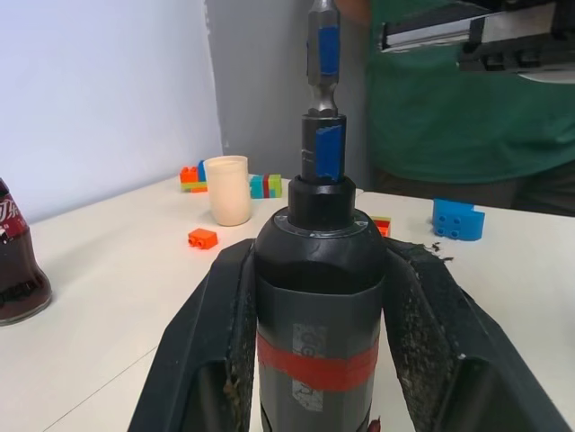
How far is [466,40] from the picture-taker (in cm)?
11.3

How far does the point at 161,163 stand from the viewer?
2.613 feet

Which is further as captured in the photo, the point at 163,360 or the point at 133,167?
the point at 133,167

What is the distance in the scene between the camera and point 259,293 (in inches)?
3.51

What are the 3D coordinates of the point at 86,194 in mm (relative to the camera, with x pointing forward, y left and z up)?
(661, 377, 43)

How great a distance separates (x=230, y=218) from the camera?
0.502 meters

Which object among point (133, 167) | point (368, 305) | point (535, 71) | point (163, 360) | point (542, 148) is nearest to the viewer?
point (163, 360)

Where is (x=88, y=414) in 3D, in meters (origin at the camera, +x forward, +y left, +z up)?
(0.226, 0.128, -0.127)

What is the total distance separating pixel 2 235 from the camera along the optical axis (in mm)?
306

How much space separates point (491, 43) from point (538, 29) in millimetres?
12

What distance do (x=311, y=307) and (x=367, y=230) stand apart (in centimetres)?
2.3

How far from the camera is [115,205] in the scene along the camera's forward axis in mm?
628

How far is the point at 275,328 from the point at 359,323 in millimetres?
21

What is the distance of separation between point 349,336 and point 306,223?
2.9 centimetres

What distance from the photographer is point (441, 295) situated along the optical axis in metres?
0.068

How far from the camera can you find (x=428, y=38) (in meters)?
0.122

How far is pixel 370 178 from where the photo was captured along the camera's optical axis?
2.536 feet

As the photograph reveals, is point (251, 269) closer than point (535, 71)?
Yes

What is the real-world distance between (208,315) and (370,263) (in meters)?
0.038

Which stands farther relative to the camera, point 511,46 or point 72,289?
point 72,289

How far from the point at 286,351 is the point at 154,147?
2.518ft

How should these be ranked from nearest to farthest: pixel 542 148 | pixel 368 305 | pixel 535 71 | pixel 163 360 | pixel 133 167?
1. pixel 163 360
2. pixel 368 305
3. pixel 535 71
4. pixel 542 148
5. pixel 133 167

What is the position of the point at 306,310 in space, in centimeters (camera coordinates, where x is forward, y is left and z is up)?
(8.2, -0.4, -2.1)
